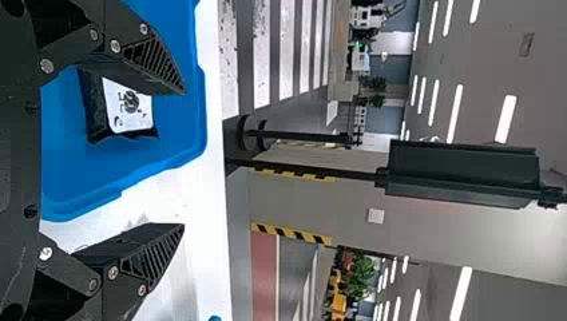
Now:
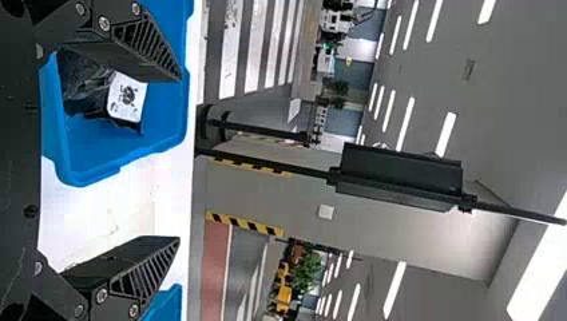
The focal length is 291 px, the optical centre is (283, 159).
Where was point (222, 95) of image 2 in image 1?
[257, 105]
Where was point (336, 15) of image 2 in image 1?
[366, 11]
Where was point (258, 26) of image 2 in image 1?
[288, 31]
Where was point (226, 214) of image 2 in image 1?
[271, 225]
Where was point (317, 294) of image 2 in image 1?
[373, 301]
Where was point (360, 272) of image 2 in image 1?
[419, 277]
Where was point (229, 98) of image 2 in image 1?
[264, 107]
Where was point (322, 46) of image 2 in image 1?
[355, 44]
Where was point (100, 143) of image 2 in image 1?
[102, 163]
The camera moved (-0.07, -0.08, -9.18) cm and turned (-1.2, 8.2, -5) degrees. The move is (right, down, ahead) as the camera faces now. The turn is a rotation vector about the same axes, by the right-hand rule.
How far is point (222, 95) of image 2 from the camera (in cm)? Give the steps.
Same point in image 1: (257, 105)
Lens distortion: small
With the camera's turn undone = (257, 105) rotated by (1.2, -8.2, 5) degrees = (219, 93)
Shift in x = 219 - 222 = -3 px, too small to triangulate
Estimated depth: about 278.7 cm
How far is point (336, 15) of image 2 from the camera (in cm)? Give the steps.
Same point in image 1: (366, 11)
Lens distortion: small
With the camera's turn undone = (366, 11) rotated by (1.2, -8.2, 5) degrees = (336, 14)
Shift in y = 14 - 15 = -1 px, too small to triangulate
Estimated depth: about 874.2 cm
